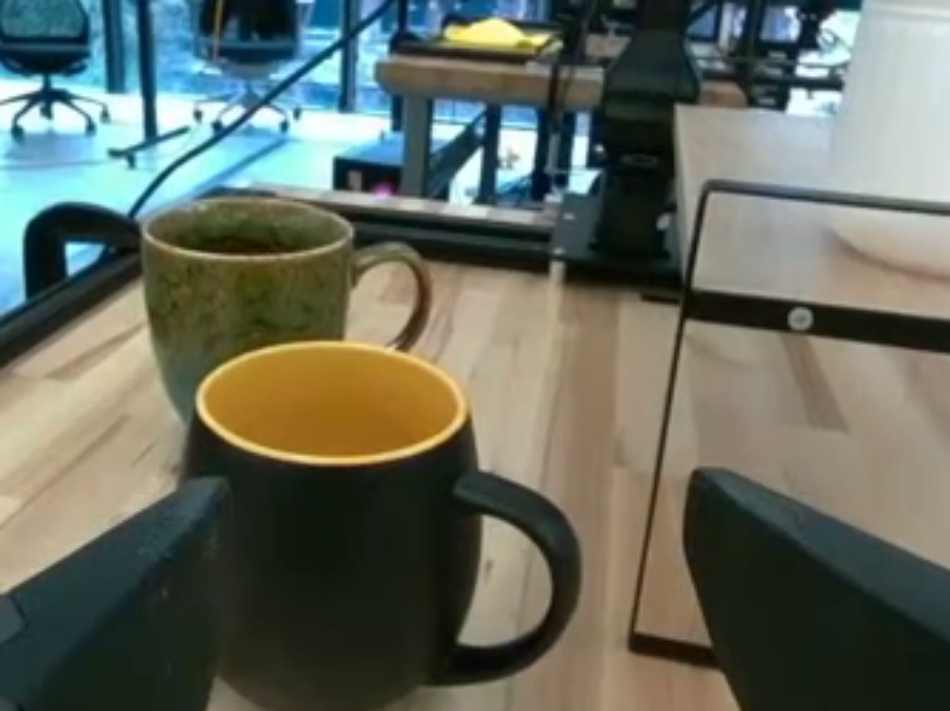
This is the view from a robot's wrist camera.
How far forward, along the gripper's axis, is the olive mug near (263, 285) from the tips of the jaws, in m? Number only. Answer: 0.307
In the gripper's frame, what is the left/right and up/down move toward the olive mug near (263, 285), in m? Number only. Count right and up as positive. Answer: [-0.060, -0.059]
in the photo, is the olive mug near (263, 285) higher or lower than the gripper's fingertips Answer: higher
